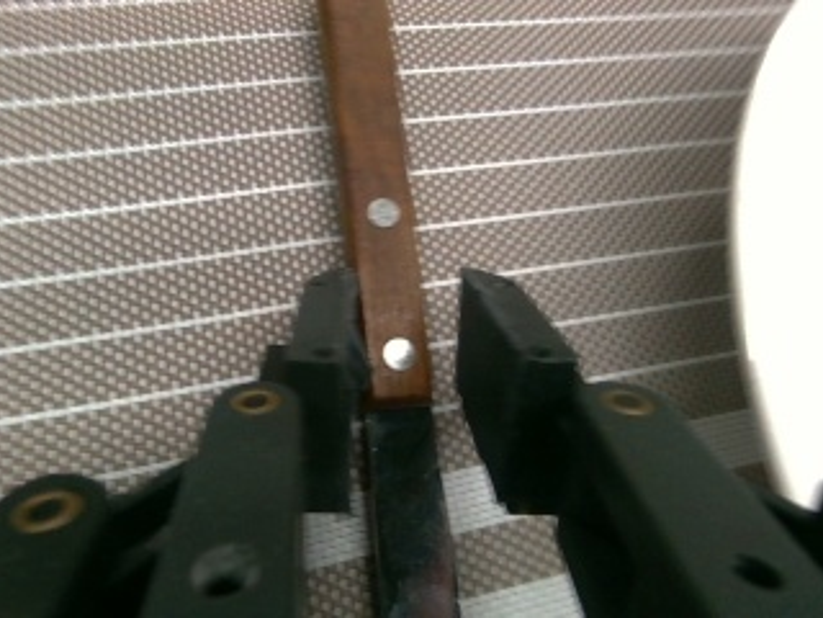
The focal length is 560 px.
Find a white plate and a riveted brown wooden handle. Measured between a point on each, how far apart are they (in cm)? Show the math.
White plate: pixel (813, 212), depth: about 10.4 cm
Riveted brown wooden handle: pixel (381, 248), depth: about 10.1 cm
Gap across the image: about 8.2 cm
Depth gap = 10.4 - 10.1 = 0.3 cm
Total distance = sqrt(gap across the image^2 + depth gap^2) = sqrt(8.2^2 + 0.3^2) = 8.2 cm
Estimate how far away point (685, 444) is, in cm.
6.1
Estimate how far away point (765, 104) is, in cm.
9.8
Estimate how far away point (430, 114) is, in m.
0.13
